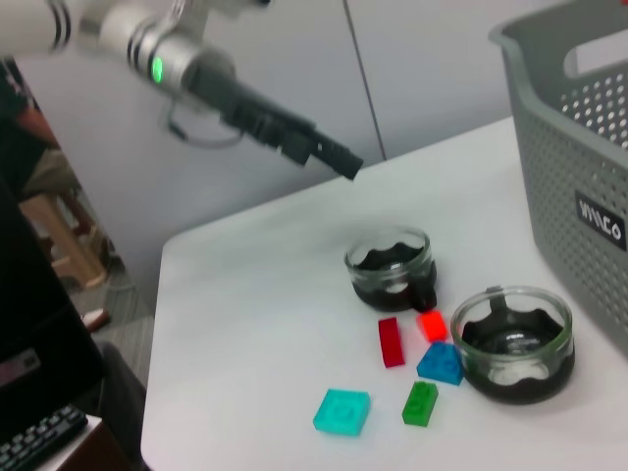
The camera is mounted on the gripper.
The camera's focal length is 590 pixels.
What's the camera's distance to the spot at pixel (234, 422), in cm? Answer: 45.4 cm.
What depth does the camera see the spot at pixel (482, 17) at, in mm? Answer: 781 mm.
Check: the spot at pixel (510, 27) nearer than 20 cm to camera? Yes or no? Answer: No.
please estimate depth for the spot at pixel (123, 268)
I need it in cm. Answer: 216.6 cm.
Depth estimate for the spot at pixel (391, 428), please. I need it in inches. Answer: 16.0 in.
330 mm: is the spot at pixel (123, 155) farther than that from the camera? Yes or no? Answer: Yes.
